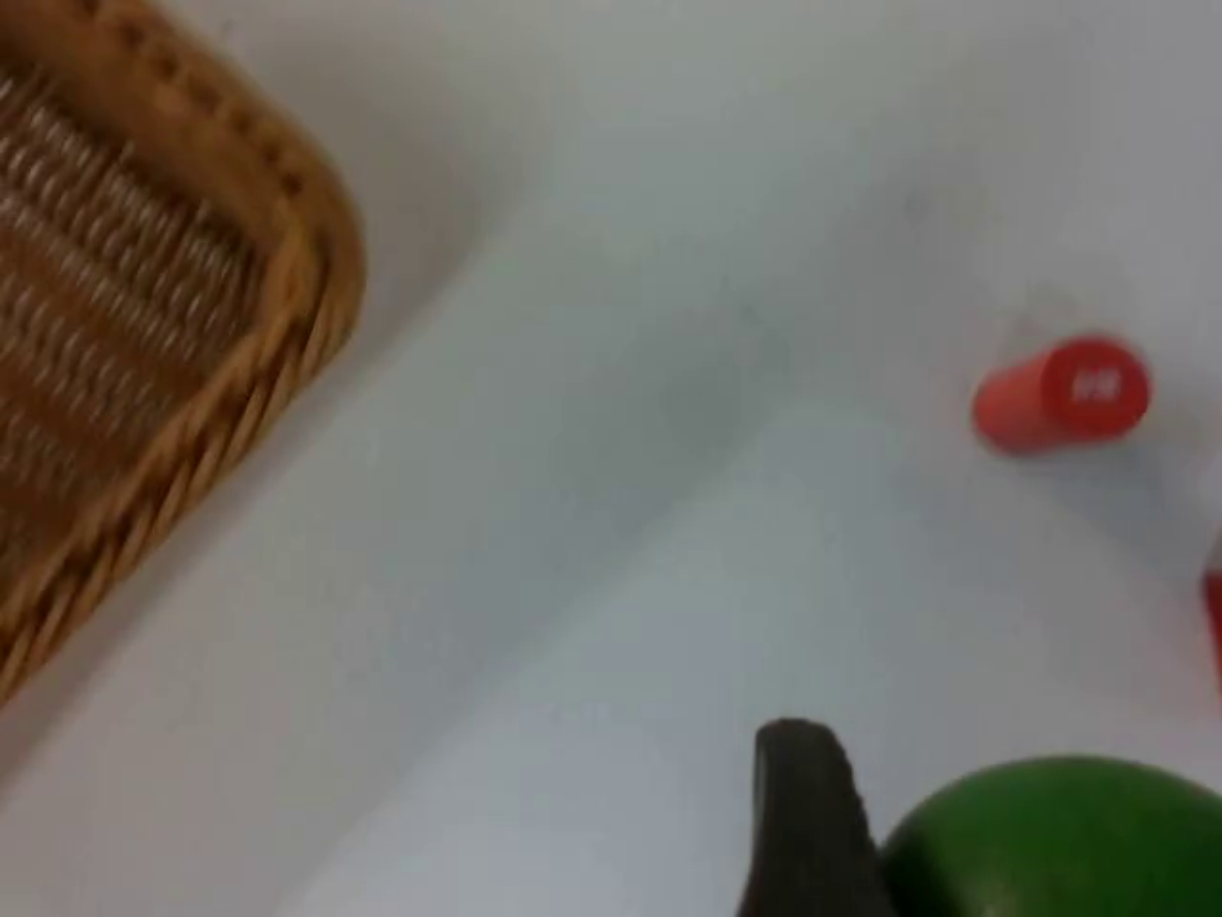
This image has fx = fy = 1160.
1. Suppose two grippers wait at opposite side edges of the image. Which one, left or right, has the shorter reach to the green ball?
right
2. Which way should the basket @ (x=184, y=262) be pushed to move it toward the middle of the photo, left or right?
right
3. With focus locked on the green ball, does the red cylinder @ (x=1079, y=392) sit in front of the focus or behind the focus?
behind the focus
4. Would it be wrong to say the green ball is in the right half of the picture?
no
